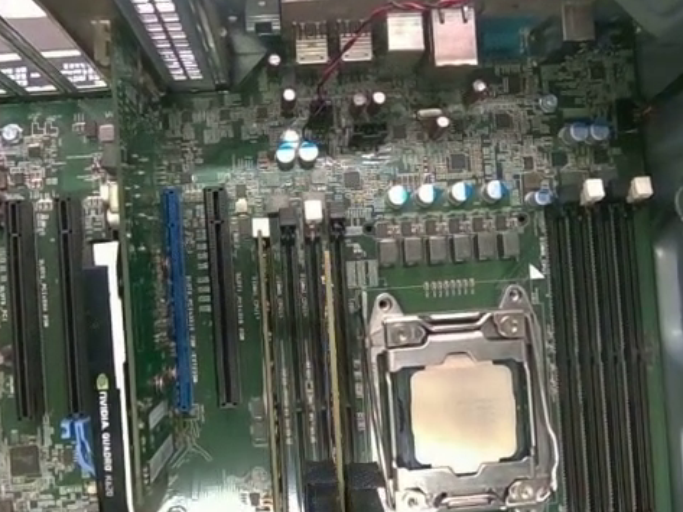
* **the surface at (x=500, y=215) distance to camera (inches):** 10
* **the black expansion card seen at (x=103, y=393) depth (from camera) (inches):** 6
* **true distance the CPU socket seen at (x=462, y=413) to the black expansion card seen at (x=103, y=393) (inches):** 6
